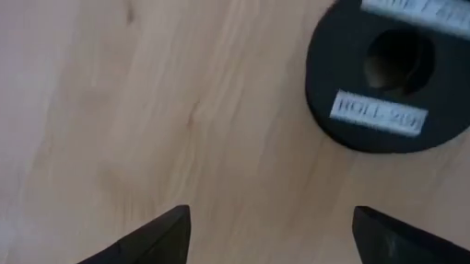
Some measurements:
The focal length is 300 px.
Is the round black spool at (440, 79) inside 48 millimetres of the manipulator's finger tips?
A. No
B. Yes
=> A
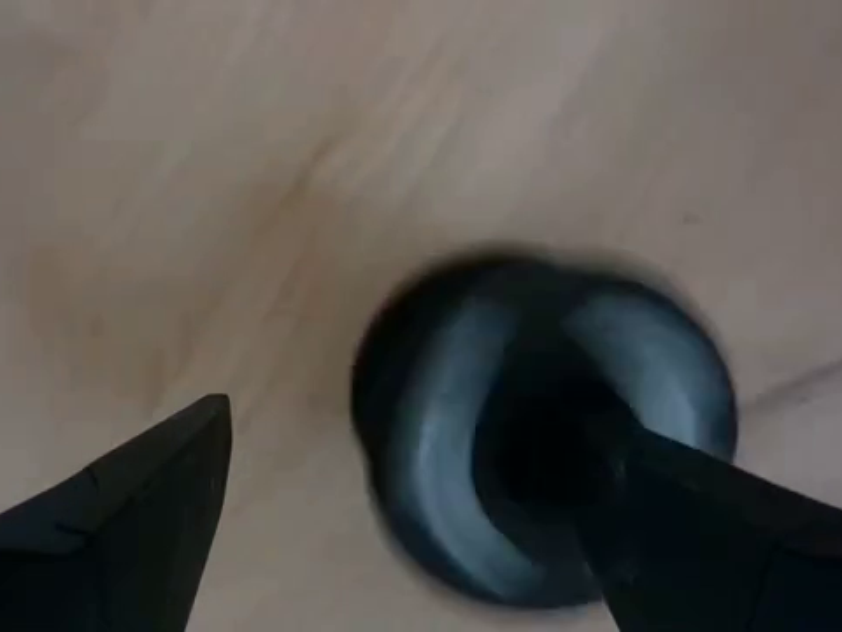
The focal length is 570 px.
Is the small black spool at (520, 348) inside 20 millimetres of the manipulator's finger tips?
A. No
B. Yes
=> A
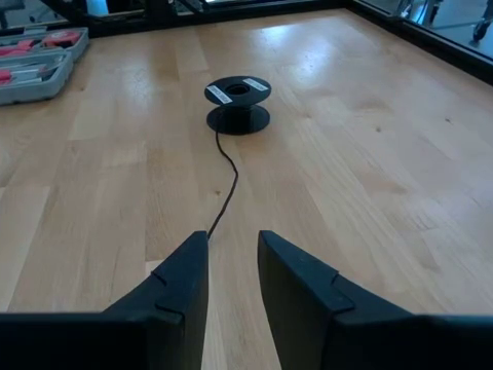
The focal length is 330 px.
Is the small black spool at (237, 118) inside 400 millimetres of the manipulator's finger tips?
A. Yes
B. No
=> A
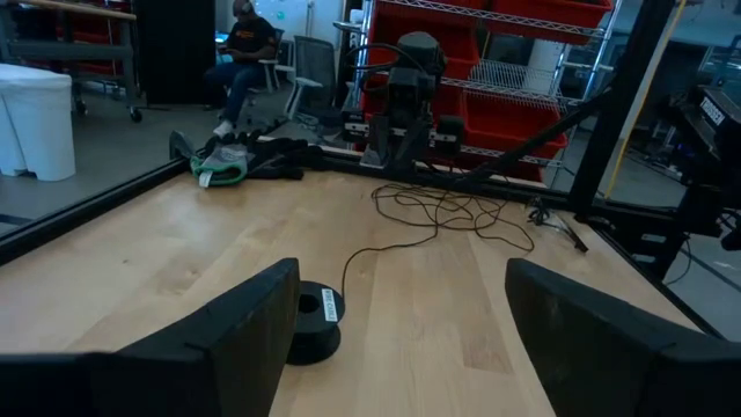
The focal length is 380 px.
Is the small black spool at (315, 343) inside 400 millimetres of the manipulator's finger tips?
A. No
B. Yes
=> B
